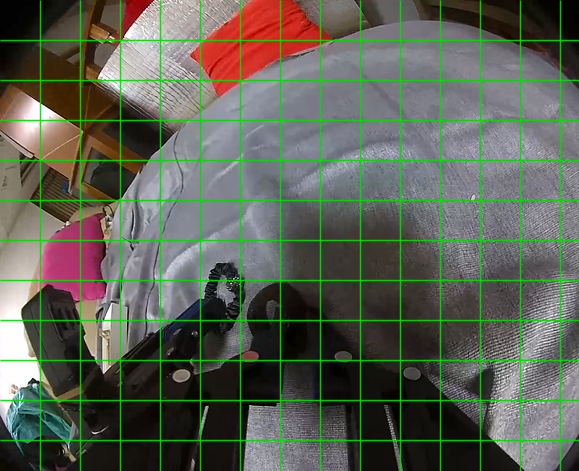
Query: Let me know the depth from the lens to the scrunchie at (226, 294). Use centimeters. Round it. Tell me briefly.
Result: 18 cm, roughly.
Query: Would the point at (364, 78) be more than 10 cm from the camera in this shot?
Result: Yes
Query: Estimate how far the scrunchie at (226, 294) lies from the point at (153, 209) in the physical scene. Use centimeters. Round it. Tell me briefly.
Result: I'd say 52 cm.
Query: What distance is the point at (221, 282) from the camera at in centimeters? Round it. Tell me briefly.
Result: 19 cm, roughly.
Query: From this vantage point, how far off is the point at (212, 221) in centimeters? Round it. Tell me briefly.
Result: Roughly 25 cm.
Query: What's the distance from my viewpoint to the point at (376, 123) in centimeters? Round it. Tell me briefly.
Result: 15 cm from the camera.
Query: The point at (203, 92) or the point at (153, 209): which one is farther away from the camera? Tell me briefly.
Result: The point at (203, 92), by depth.
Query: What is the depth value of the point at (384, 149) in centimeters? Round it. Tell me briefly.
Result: Estimated at 14 cm.
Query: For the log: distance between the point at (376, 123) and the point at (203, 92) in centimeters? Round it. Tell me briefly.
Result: It's about 90 cm.
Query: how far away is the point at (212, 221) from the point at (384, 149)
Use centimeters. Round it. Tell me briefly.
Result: roughly 20 cm
